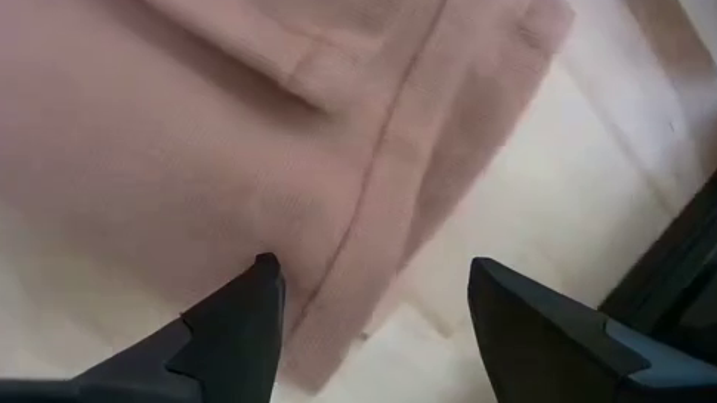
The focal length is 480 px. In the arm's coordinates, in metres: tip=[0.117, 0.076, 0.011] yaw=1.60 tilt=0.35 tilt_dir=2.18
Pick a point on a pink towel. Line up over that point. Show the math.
Pink towel: pixel (228, 96)
Where the gripper would land: (351, 246)
Gap right in the picture ≈ -0.033 m
Gap up in the picture ≈ 0.042 m
Picture right, in the arm's axes = (cos(yaw), sin(yaw)) = (cos(1.60), sin(1.60)) = (-0.029, 1.000)
Picture up, in the arm's axes = (-sin(yaw), cos(yaw)) = (-1.000, -0.029)
Move = gap right × picture right + gap up × picture up = -0.033 × (-0.029, 1.000) + 0.042 × (-1.000, -0.029) = (-0.041, -0.034) m
Target = tip + move = (0.117, 0.076) + (-0.041, -0.034) = (0.076, 0.042) m
Length of the move = √((-0.041)² + (-0.034)²) = 0.053 m
Lined up already (within 0.02 m)? 0.053 ≥ 0.02, so no
